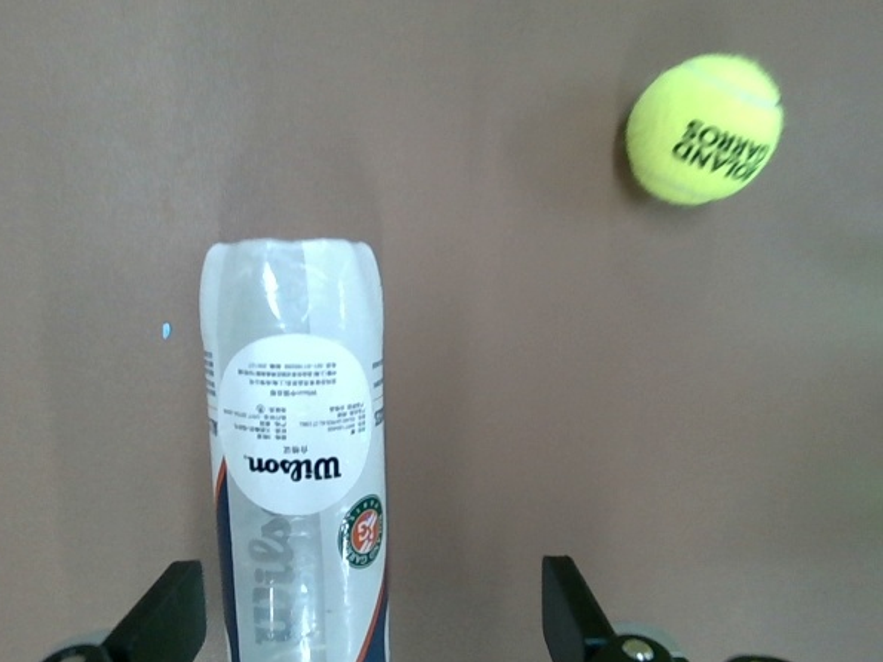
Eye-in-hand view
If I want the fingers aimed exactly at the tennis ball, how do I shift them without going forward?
right: 14.3 cm / up: 15.1 cm

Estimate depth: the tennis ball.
25.6 cm

